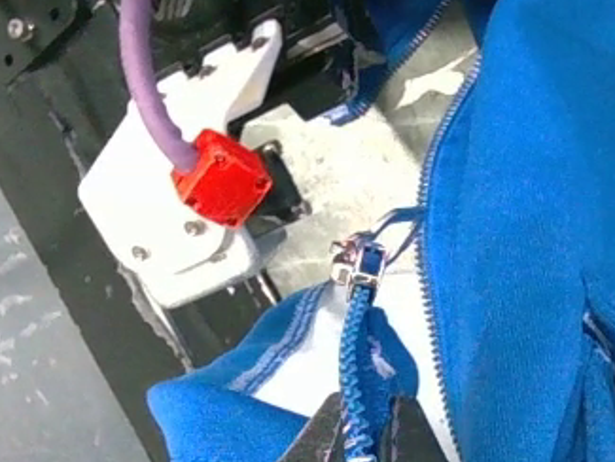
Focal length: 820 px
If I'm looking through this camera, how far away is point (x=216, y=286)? Somewhere near 9.5 in.
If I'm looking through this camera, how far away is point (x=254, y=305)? Somewhere near 16.6 in.
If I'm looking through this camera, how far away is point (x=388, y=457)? Somewhere near 4.1 in.
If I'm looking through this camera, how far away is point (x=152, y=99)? Somewhere near 9.2 in.
